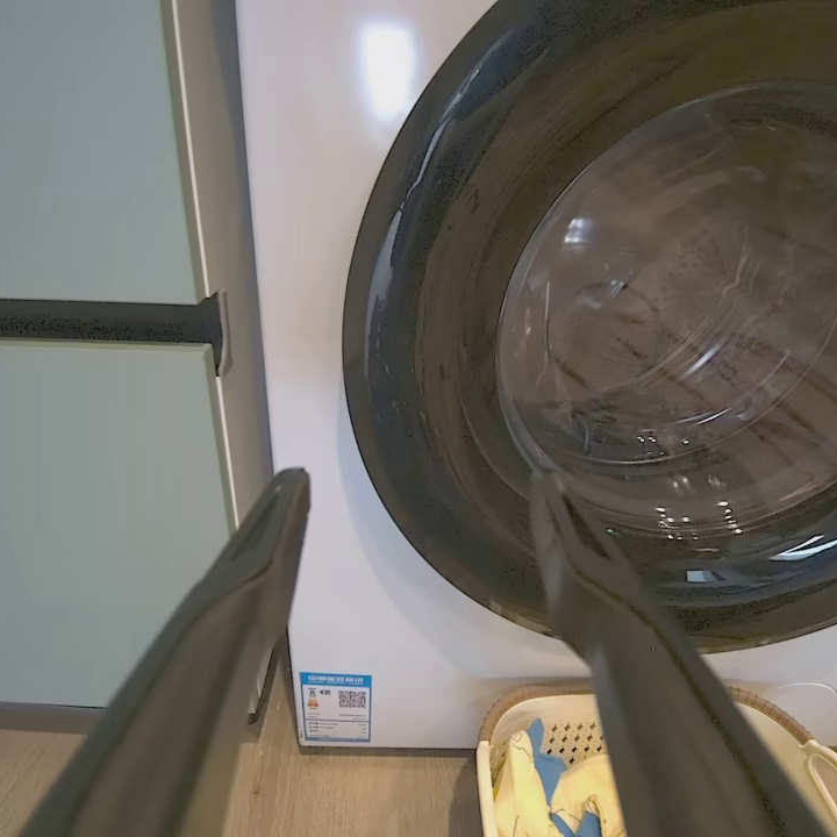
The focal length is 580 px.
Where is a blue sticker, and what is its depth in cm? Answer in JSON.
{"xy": [336, 705], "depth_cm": 54.9}
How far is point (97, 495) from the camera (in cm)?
42.6
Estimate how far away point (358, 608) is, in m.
0.482
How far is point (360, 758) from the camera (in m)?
0.606
